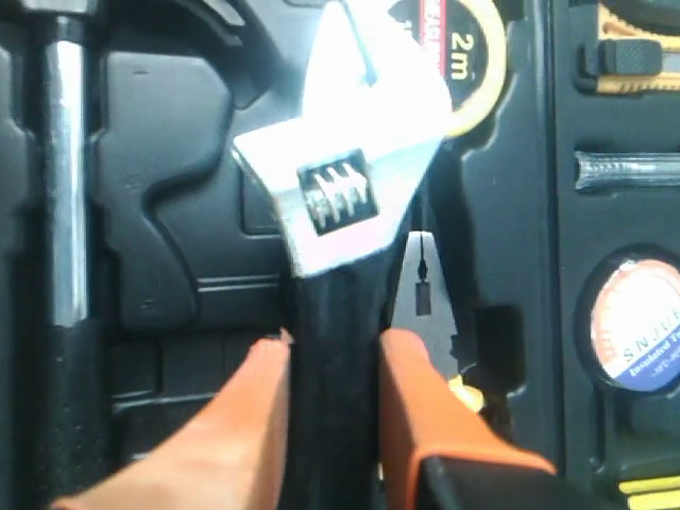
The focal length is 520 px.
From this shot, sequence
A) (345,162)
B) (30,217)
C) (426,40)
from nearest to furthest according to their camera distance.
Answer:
1. (345,162)
2. (30,217)
3. (426,40)

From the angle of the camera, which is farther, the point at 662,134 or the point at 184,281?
the point at 662,134

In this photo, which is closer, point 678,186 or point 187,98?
point 187,98

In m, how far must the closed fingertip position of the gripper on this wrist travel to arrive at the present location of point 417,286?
0.071

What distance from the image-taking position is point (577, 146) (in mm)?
196

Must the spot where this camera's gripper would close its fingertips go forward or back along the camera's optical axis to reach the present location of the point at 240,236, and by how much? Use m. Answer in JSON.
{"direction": "forward", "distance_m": 0.045}

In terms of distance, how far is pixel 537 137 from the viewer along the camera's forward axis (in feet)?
0.615

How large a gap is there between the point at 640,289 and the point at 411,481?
6.09 inches

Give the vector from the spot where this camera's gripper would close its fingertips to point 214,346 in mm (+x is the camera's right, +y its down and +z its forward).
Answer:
(-40, 5, 50)

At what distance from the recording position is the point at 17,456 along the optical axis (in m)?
0.141

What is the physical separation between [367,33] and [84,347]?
0.378ft

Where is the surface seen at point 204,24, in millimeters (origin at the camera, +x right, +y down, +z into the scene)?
(-42, -65, 165)

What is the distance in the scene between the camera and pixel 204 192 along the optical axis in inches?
6.37

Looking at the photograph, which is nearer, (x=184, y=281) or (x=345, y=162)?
(x=345, y=162)

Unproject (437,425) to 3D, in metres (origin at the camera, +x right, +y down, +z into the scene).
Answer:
(0.015, 0.029, 0.080)

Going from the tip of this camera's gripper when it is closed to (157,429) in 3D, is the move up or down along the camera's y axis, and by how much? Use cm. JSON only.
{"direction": "down", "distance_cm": 2.8}

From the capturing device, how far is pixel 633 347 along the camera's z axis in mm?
198

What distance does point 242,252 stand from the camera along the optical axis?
0.542 ft

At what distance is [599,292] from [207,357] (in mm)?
142

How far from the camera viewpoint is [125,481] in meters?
0.064

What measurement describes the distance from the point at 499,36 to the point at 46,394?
0.178m

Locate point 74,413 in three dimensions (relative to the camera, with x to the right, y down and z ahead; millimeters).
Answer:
(-73, 50, 147)

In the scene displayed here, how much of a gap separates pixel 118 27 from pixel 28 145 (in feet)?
0.149

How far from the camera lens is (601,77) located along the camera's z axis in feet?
0.681

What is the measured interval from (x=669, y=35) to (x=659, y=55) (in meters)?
0.015

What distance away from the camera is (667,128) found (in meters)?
0.211

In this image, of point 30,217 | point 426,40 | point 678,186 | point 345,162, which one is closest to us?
point 345,162
